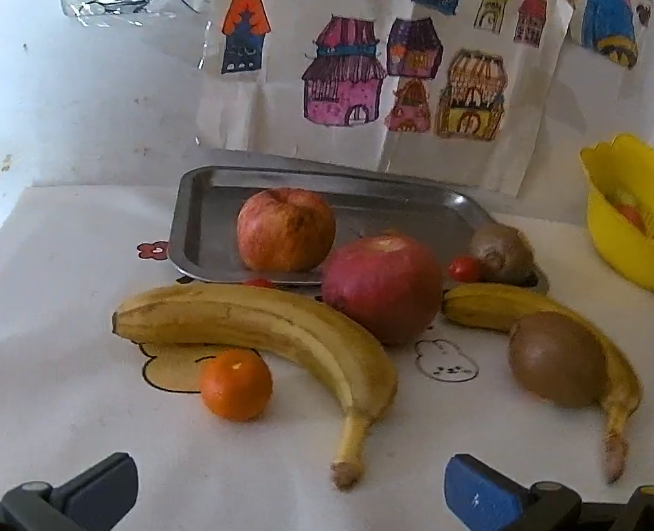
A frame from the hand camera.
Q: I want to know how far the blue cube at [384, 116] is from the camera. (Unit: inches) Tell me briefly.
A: I'd need a view that shows the blue cube, and this one doesn't.
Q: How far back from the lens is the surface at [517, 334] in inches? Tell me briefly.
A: Its depth is about 10.2 inches.
